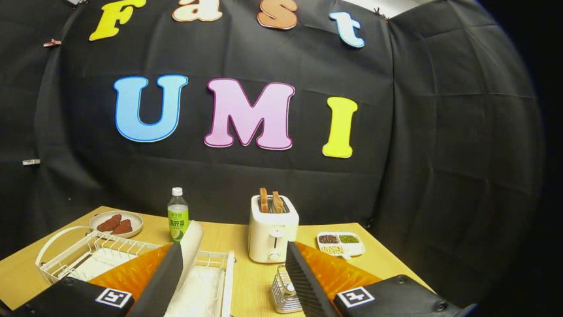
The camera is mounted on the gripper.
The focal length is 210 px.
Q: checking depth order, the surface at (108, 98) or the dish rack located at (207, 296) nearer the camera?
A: The dish rack located at (207, 296)
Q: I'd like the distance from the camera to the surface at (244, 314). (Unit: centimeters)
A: Roughly 31.0cm
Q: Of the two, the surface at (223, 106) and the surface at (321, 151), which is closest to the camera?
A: The surface at (223, 106)
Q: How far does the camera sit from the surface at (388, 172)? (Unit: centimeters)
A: Roughly 102.7cm
